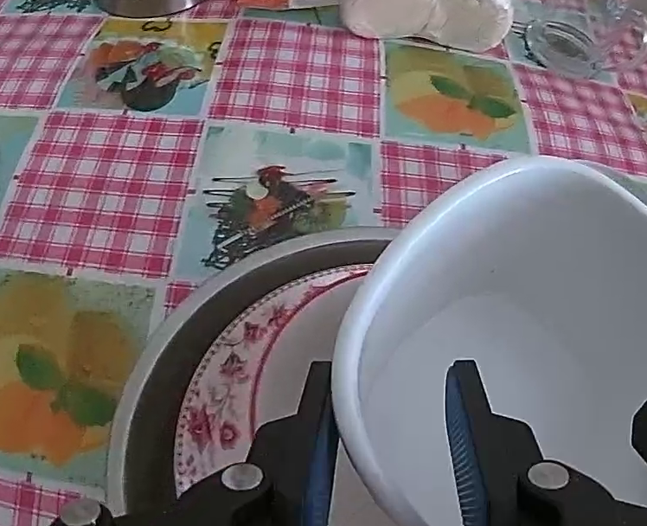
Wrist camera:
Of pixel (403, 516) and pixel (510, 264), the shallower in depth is pixel (403, 516).
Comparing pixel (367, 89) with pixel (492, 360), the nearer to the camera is pixel (492, 360).
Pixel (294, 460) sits 9cm from the camera.
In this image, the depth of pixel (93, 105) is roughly 35cm.
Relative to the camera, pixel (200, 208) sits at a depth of 32cm.
